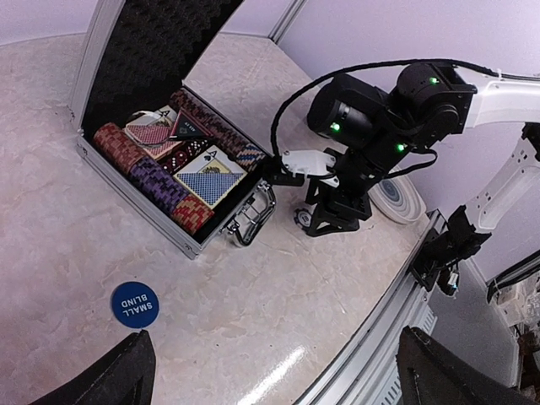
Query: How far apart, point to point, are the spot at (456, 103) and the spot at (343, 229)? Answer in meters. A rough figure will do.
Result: 0.22 meters
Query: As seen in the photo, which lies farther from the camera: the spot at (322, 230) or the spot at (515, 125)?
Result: the spot at (515, 125)
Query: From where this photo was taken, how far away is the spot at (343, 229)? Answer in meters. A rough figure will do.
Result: 0.40 meters
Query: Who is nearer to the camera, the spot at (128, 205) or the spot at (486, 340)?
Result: the spot at (128, 205)
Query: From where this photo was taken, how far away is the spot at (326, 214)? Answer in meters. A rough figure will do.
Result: 0.37 meters
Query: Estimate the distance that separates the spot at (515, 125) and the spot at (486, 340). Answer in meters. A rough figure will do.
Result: 0.53 meters
